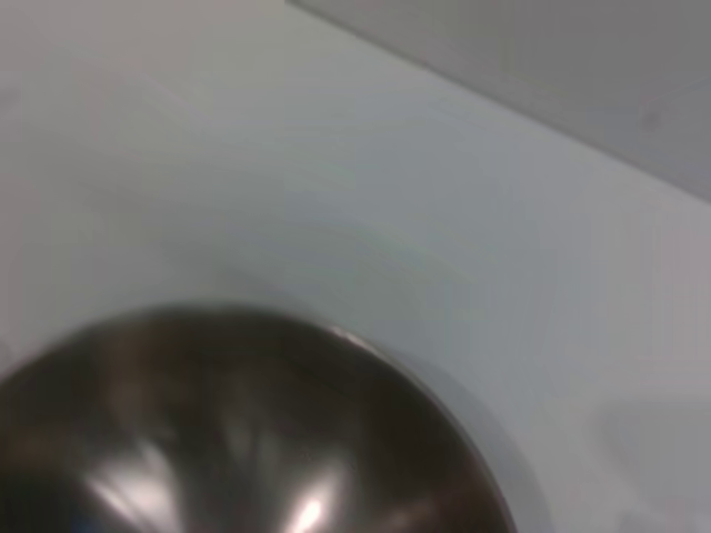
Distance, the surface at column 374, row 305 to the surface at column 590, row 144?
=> 18.3 centimeters
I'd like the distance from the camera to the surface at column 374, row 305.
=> 35.8 centimeters
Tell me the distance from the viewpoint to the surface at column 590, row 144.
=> 42.9 centimeters
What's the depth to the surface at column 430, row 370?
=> 34.3 centimeters
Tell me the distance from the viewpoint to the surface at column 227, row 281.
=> 35.8 centimeters
